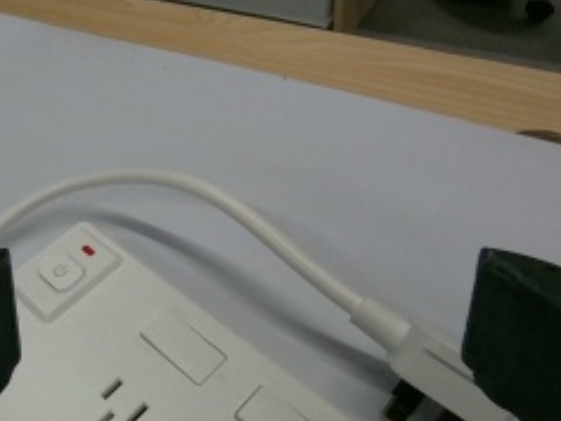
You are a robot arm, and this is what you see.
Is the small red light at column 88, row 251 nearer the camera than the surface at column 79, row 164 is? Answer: Yes.
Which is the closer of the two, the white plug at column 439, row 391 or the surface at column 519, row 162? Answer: The white plug at column 439, row 391.
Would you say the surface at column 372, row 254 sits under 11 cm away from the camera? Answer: No.
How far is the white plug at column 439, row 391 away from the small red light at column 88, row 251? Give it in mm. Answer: 133 mm.
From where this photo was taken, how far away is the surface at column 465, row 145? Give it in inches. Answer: 11.0 in.
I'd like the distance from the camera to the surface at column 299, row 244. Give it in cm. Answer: 23.4 cm.
